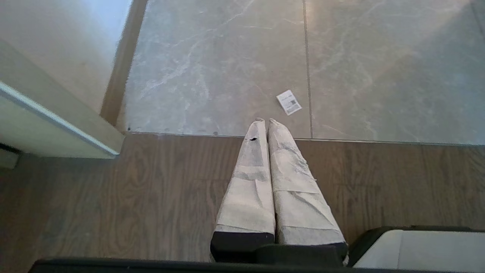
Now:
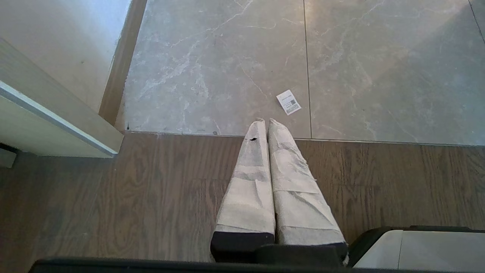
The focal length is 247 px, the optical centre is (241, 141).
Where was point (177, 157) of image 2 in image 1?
[178, 158]
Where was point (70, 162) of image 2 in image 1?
[72, 162]
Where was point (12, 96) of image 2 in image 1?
[14, 98]
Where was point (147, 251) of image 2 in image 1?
[148, 251]
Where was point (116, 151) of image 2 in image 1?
[118, 151]
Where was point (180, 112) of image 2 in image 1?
[181, 112]
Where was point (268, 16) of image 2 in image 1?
[269, 16]
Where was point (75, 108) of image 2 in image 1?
[77, 109]
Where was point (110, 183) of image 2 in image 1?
[111, 183]
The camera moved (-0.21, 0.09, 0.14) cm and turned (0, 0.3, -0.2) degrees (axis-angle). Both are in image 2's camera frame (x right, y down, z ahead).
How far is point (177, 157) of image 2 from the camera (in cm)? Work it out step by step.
Match in image 1: (178, 158)
Lens distortion: small
Corrected for the turn = (178, 158) rotated by (0, -0.3, 0.2) degrees = (177, 158)
Disparity in y = 158 − 157 = 1 px, too small to triangulate
Depth by eye ≈ 71.9 cm
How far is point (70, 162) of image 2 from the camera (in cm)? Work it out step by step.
Match in image 1: (72, 162)
Lens distortion: small
Corrected for the turn = (72, 162) rotated by (0, -0.3, 0.2) degrees = (70, 161)
Disparity in y = 161 − 162 = -1 px, too small to triangulate
Depth by eye ≈ 72.3 cm
